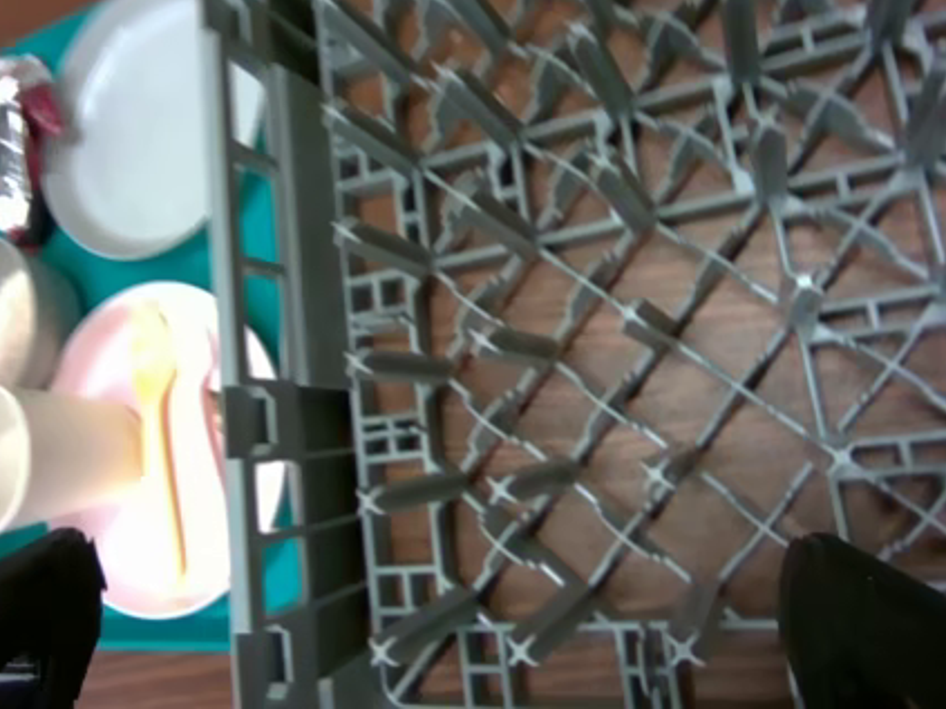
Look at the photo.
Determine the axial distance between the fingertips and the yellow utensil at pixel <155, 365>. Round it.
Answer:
30 cm.
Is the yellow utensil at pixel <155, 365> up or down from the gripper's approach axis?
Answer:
It's down.
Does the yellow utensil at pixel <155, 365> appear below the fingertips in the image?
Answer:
No.
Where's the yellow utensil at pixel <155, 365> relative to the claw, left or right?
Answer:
Should be left.
